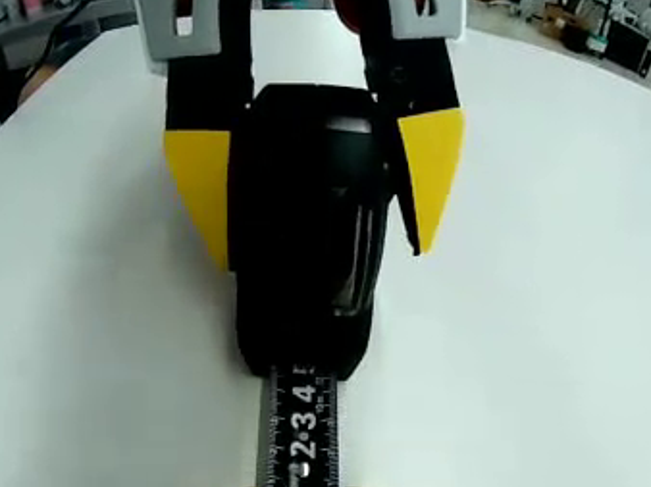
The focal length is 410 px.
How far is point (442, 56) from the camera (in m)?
0.099
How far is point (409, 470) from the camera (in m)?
0.133
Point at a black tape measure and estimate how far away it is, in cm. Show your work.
Position in the image: (303, 420)
Edge pixels: (266, 441), (336, 441)
Size in the image = 336 − 266 = 70 px
True size ≈ 2.2 cm
Distance from the camera = focal length × true size / size in the image = 410 × 2.2 / 70 = 12.9 cm
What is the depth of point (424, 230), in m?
0.125
